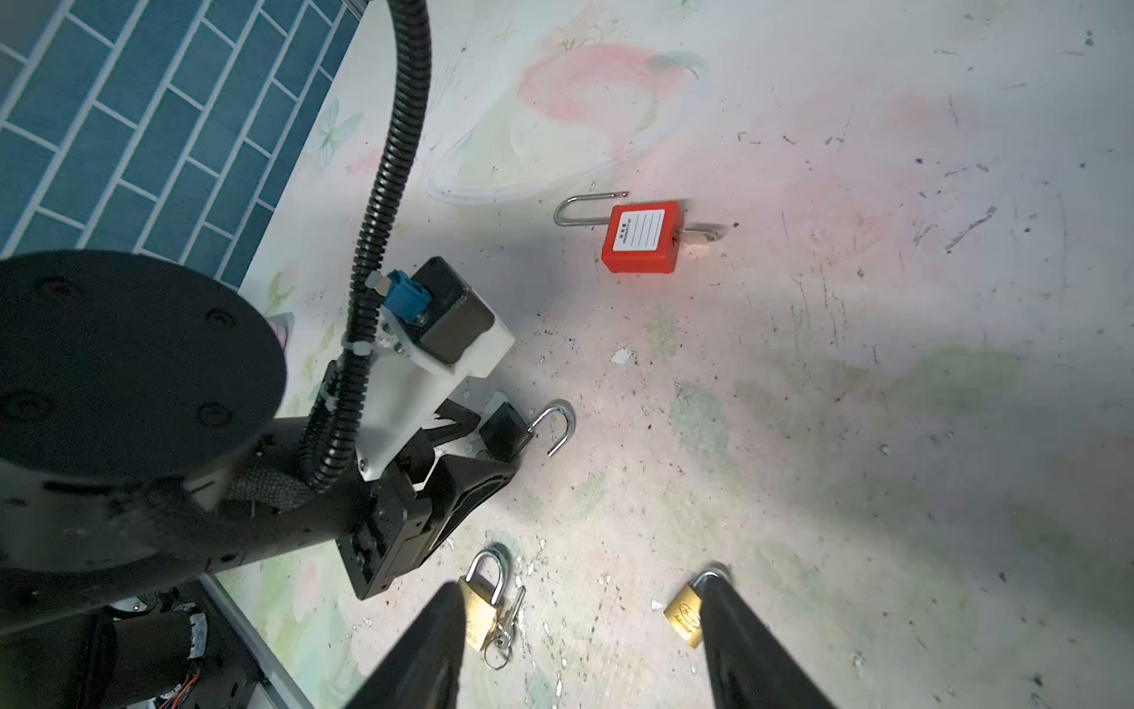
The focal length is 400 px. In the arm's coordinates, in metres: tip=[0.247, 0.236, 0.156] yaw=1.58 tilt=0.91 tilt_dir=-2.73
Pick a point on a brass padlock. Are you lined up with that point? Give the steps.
Brass padlock: pixel (482, 611)
Going straight down, the gripper lands at: (694, 558)
Offset right in the picture ≈ -0.131 m
Offset up in the picture ≈ -0.031 m
Picture right, in the arm's axes = (cos(yaw), sin(yaw)) = (cos(1.58), sin(1.58)) = (-0.009, 1.000)
Picture up, in the arm's axes = (-sin(yaw), cos(yaw)) = (-1.000, -0.009)
Move = offset right · picture right + offset up · picture up = -0.131 · (-0.009, 1.000) + (-0.031) · (-1.000, -0.009) = (0.032, -0.131) m
New position = tip + move = (0.247, 0.236) + (0.032, -0.131) = (0.279, 0.105) m
Length of the move = √(0.032² + (-0.131)²) = 0.135 m
Lined up (within 0.02 m)? 0.135 ≥ 0.02, so no
